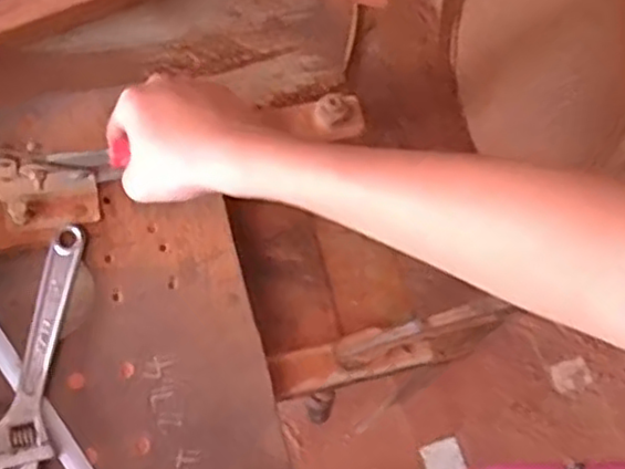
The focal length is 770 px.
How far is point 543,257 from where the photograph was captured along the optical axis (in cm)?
37.1

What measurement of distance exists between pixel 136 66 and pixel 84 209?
0.17 metres

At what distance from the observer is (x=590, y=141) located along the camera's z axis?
4.410 feet

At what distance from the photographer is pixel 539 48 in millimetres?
1417

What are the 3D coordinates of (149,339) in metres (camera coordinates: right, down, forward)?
(-0.119, 0.076, 0.549)

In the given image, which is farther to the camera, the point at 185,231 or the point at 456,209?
the point at 185,231

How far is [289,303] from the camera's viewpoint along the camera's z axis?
62.1cm

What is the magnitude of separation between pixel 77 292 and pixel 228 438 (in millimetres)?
153

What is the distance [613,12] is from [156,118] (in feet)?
3.12

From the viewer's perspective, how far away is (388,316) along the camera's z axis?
0.65 metres

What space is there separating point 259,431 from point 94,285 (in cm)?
16.1

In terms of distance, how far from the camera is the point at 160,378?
54.0 cm

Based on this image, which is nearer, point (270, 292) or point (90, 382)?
point (90, 382)

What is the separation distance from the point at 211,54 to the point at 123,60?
8.0 cm

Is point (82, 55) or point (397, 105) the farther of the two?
point (397, 105)

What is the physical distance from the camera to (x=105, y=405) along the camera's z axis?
53.0 cm

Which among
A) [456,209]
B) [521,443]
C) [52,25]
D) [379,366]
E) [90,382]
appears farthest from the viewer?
[521,443]

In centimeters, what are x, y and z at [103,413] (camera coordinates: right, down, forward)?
(-14.8, 12.7, 52.9)

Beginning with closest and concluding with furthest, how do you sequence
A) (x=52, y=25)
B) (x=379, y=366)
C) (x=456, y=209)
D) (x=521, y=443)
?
(x=456, y=209) < (x=379, y=366) < (x=52, y=25) < (x=521, y=443)

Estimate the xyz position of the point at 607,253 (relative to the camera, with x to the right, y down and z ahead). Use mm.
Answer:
(130, 9, 353)

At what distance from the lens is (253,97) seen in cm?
69.1

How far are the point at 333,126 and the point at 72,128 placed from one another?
0.21 meters

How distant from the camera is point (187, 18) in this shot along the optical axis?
2.333 ft
